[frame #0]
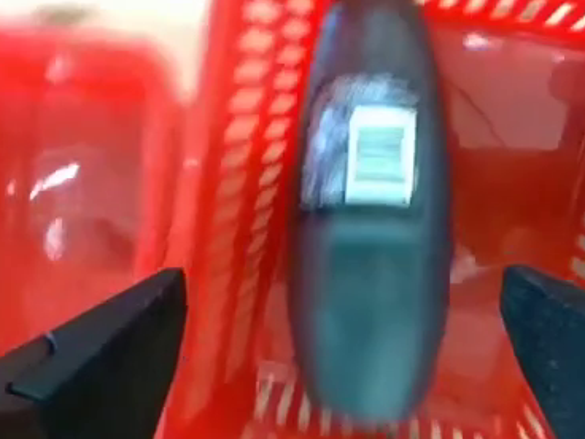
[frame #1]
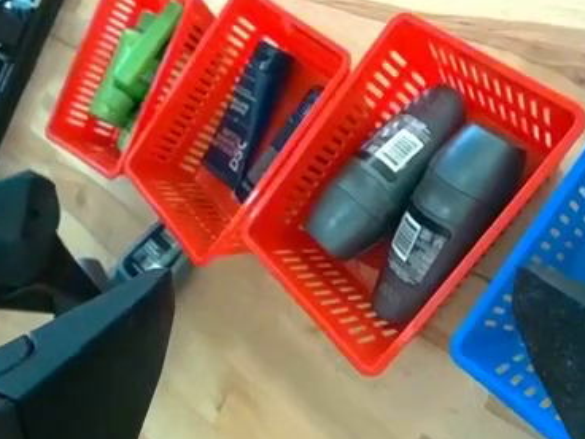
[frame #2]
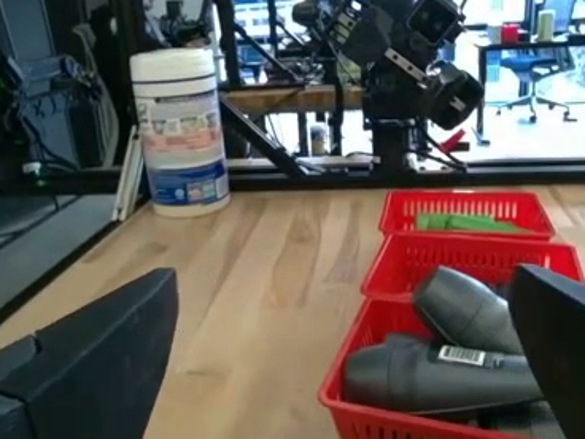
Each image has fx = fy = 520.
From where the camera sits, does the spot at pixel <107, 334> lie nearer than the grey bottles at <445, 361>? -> yes
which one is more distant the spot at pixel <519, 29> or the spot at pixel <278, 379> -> spot at pixel <519, 29>
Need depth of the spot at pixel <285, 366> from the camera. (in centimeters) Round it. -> 39
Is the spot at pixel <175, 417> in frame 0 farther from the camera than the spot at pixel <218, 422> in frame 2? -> no
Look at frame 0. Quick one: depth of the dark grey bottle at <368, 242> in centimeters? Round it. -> 13
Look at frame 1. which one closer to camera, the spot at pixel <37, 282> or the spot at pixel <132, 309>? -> spot at pixel <132, 309>
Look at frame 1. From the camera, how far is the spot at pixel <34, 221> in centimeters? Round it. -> 31
